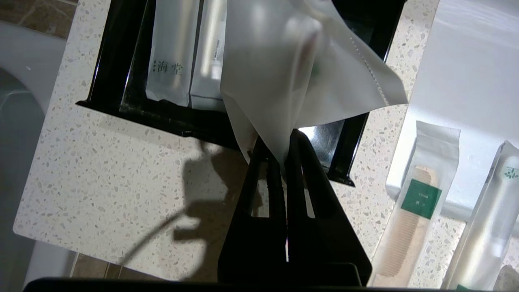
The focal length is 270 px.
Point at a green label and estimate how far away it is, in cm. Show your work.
Position in the image: (421, 202)
Endpoints: (406, 193), (436, 205)
Span in pixels = √((436 - 406)² + (205 - 193)²) = 32 px
True span ≈ 2.8 cm
Distance = focal length × true span / span in pixels = 270 × 2.8 / 32 = 23.6 cm
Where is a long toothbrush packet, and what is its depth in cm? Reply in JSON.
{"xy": [490, 227], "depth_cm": 22.3}
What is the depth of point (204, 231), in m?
0.24
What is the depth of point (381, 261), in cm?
23.2
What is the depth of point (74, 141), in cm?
24.4
